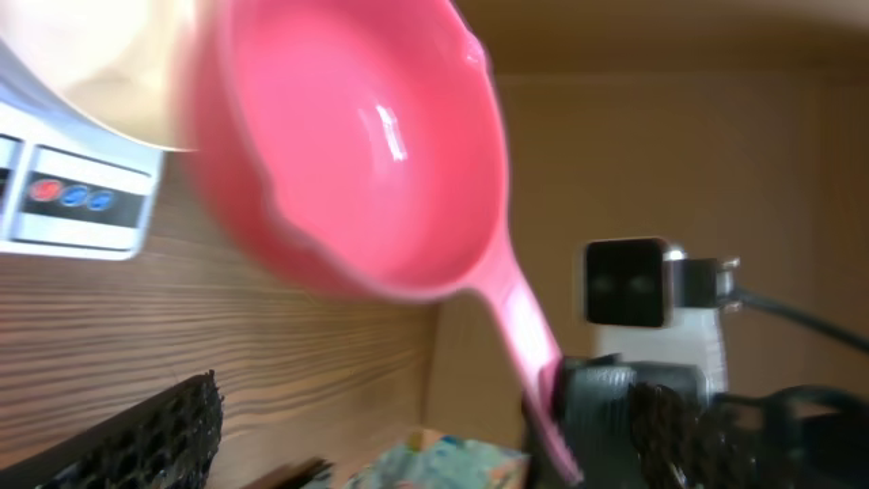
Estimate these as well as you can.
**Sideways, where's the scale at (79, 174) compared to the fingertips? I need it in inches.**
Left by 8.4 in

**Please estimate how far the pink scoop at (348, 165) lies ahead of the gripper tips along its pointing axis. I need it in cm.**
3.2 cm

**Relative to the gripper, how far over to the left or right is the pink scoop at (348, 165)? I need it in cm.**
Left by 2.0 cm

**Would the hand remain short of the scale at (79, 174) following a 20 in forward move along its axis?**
No

